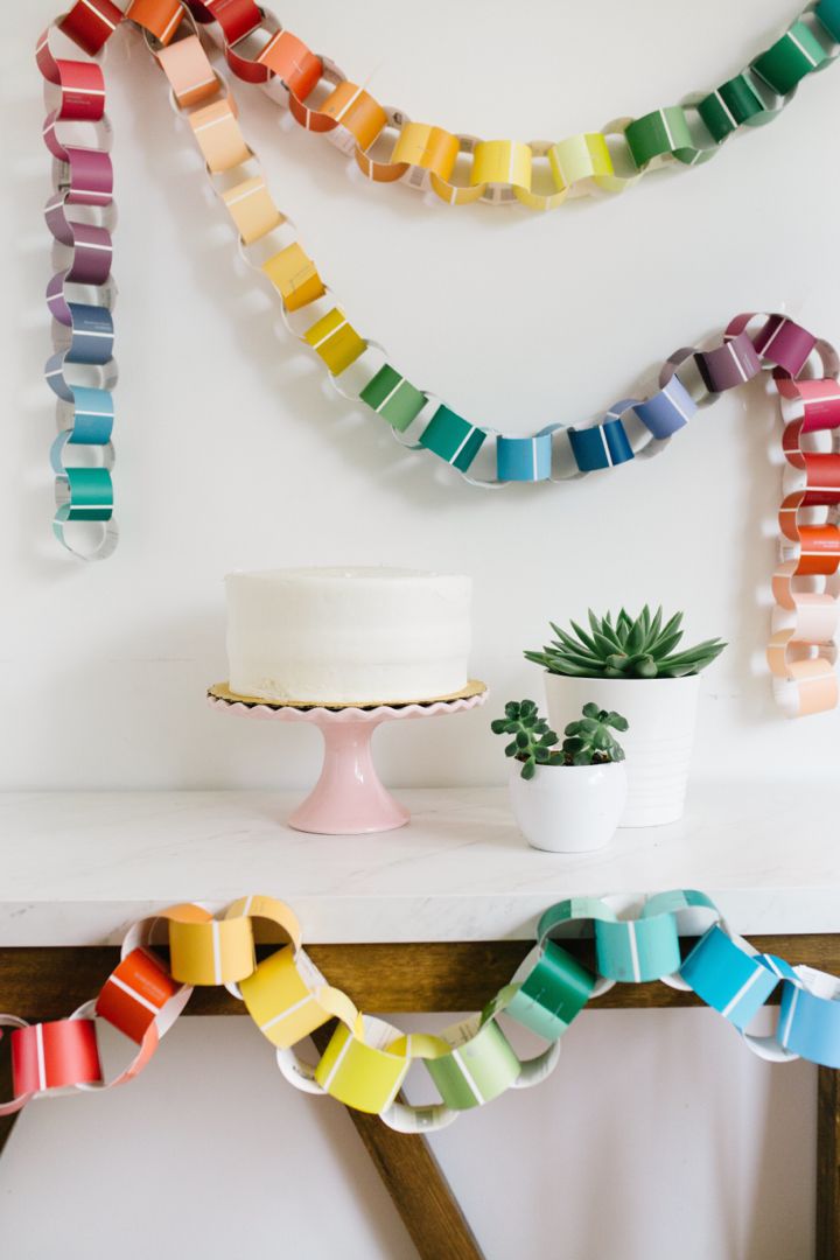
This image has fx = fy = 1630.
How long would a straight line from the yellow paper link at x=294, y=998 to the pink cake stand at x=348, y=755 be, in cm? The distance is about 28.6 cm.
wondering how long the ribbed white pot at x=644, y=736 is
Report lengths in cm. It's about 14.0 cm long.
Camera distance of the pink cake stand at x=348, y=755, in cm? About 148.8 cm from the camera.
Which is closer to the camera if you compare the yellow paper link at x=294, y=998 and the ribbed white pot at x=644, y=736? It looks like the yellow paper link is nearer.
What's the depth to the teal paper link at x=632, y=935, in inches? 49.4 in from the camera.
